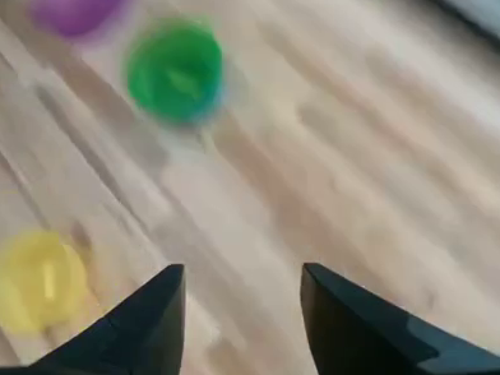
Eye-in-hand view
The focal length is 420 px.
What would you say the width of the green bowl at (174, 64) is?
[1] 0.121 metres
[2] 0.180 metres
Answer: [1] 0.121 metres
